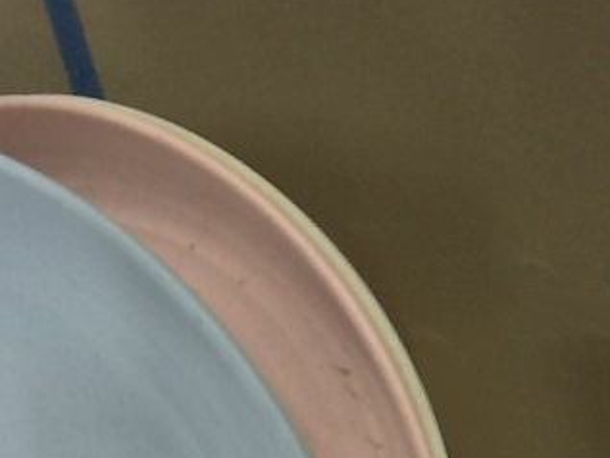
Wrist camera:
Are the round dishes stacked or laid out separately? They are stacked.
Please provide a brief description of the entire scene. Part of a stack of round dishes is visible at the lower left, with a light blue one resting on a pink one and a pale yellowish rim showing beneath. The stack sits on a plain brownish surface, and a dark blue strip is visible near the upper left.
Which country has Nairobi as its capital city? Kenya.
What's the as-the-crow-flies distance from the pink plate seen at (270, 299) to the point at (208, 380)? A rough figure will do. 0.03 m
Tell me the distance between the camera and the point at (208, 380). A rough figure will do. 0.18 m
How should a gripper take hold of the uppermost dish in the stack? Grip it gently by the rim.
